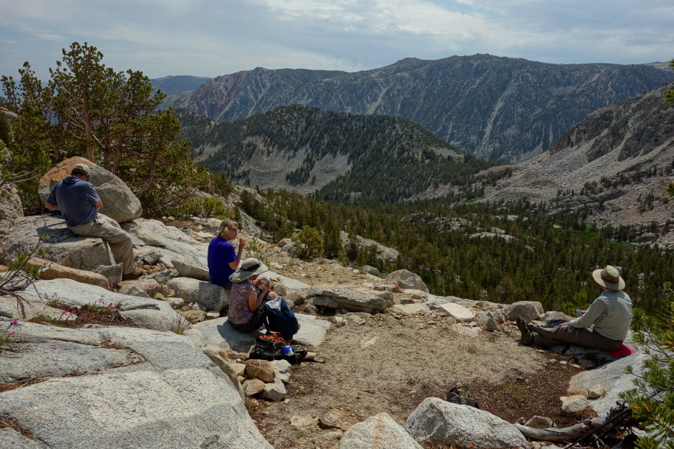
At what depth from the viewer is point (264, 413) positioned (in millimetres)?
5090

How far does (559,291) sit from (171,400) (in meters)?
51.1

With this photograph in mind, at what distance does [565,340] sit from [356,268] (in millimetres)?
10690

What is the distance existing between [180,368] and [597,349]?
7609mm

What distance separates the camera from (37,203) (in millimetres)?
12148

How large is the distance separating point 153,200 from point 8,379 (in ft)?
47.9

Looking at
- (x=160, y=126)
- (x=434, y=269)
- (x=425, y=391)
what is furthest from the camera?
(x=434, y=269)

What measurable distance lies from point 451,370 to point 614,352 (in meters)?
3.22

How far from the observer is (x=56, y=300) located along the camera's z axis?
5.70m

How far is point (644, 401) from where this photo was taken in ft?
10.4

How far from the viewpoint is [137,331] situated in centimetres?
504

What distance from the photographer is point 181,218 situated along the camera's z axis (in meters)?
18.5

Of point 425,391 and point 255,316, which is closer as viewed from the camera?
point 425,391

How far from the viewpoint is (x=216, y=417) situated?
12.4 feet

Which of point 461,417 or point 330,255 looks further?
point 330,255

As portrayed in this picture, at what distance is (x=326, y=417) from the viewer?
16.1ft

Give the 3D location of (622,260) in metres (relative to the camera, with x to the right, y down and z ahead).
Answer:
(55.52, 6.91, 77.69)

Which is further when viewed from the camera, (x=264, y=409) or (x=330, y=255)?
(x=330, y=255)

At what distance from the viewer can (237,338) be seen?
7.29m

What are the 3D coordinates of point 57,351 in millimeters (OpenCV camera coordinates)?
(-2792, 1267, 3990)

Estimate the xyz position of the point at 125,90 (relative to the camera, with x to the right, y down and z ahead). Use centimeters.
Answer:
(-900, -569, 1702)

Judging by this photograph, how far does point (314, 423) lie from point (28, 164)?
13.3m

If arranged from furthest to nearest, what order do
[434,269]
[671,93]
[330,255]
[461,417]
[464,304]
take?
1. [434,269]
2. [330,255]
3. [464,304]
4. [461,417]
5. [671,93]
